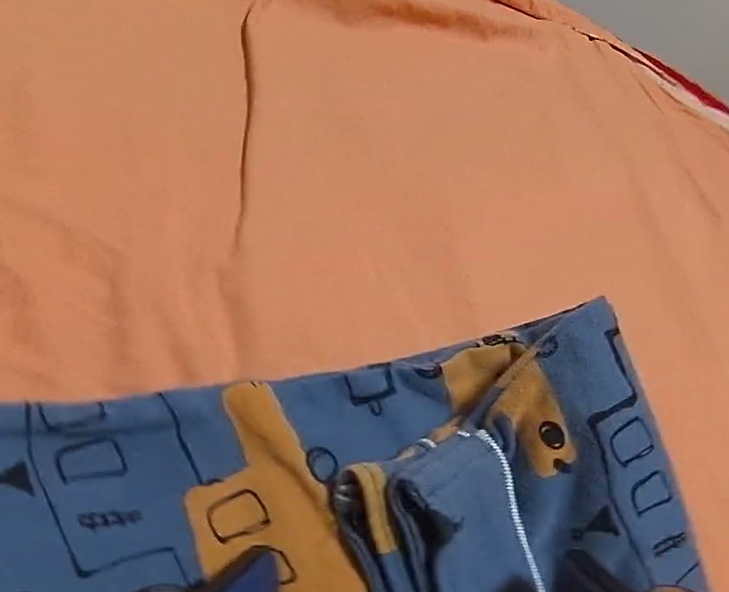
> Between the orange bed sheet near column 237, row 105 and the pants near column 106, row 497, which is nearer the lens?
the pants
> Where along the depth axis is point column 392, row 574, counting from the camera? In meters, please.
~0.150 meters
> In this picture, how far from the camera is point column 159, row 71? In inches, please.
~10.5 inches
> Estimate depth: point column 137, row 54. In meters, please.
~0.270 meters
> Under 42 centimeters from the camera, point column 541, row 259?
yep
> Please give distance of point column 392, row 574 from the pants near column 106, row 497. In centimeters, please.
~7.4 centimeters
